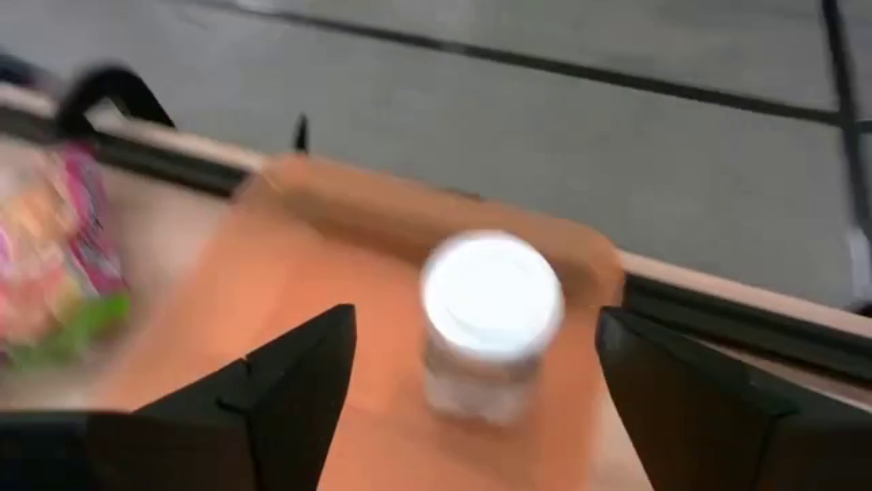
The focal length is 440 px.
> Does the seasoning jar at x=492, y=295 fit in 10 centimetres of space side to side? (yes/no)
yes
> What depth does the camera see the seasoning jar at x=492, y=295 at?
14.5 centimetres
